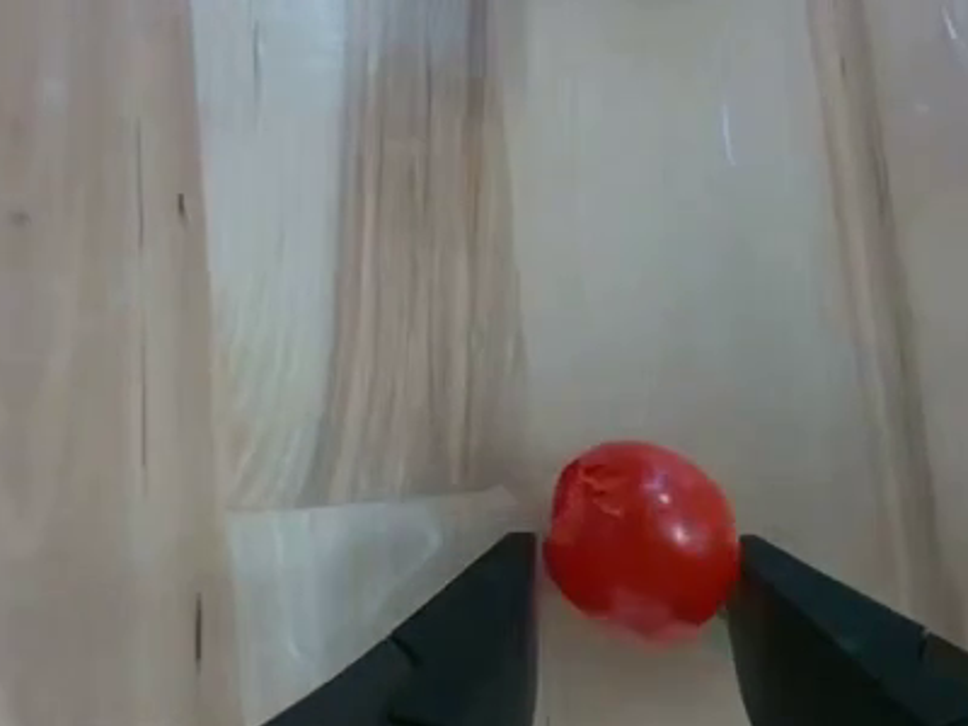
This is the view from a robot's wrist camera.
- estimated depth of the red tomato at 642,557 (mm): 92
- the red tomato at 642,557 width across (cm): 2.4
